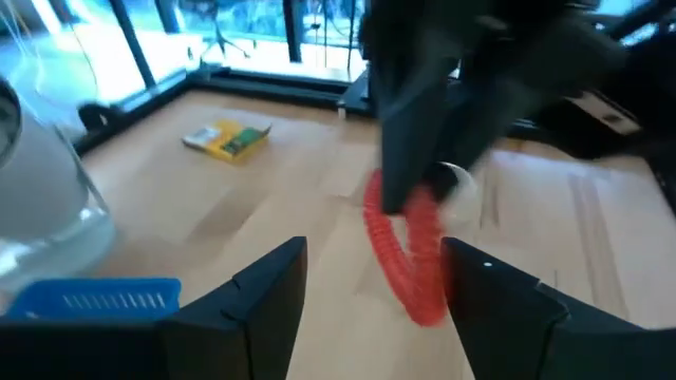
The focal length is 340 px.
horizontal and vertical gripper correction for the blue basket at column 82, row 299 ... left 202 mm; down 104 mm
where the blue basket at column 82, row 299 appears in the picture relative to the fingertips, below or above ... below
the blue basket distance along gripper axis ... 111 mm
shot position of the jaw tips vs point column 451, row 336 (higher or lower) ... higher
